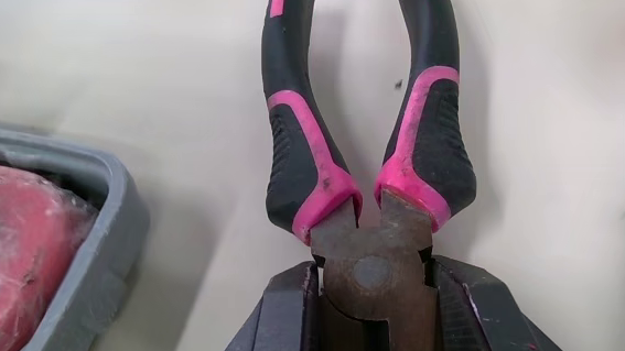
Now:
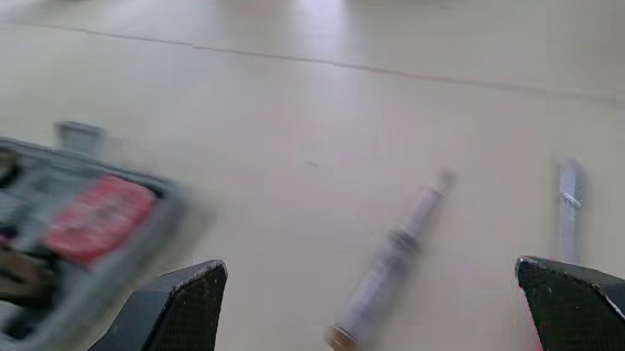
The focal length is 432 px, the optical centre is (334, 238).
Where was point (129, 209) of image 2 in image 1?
[15, 247]
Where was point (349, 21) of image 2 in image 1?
out of view
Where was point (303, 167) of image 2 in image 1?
[382, 90]
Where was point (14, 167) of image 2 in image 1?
out of view
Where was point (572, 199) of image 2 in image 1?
out of view
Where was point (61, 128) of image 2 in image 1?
out of view
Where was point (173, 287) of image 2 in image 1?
on the gripper
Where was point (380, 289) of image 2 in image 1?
out of view
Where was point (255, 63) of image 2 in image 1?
out of view
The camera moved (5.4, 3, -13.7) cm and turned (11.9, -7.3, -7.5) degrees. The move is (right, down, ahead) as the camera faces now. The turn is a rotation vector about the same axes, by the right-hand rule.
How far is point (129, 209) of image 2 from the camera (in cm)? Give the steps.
Same point in image 1: (15, 247)
Lens distortion: small
With the camera's turn undone = (15, 247) rotated by (-11.9, 7.3, 7.5) degrees = (85, 298)
Shift in y = 298 − 209 = 89 px
Pixels from centre = 298 − 238 = 60 px
Depth = (focal length × move down − pixels from centre × move ahead) / shift = (432 × 3 − 60 × (-13.7)) / 89 = (1296 − (-822)) / 89 = 2118 / 89 = 23.8 cm
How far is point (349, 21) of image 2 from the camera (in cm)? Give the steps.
Same point in image 1: out of view, so can't triangulate
Depth by eye ≈ 41.2 cm
